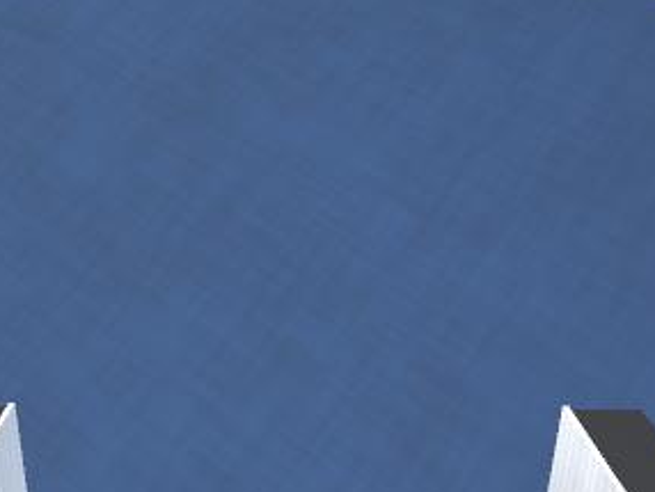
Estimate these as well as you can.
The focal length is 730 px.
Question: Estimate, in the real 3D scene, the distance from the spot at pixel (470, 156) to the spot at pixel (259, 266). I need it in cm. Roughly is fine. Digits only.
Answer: 12

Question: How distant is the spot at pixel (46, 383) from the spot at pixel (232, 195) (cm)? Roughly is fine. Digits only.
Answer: 13

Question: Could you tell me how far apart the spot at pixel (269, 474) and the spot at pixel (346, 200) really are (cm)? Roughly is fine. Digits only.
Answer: 14

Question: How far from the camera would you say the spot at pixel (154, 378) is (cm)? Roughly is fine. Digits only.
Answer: 35

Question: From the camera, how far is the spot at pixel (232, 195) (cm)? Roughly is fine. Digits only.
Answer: 38

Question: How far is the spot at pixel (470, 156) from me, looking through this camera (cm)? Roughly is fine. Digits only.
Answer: 39

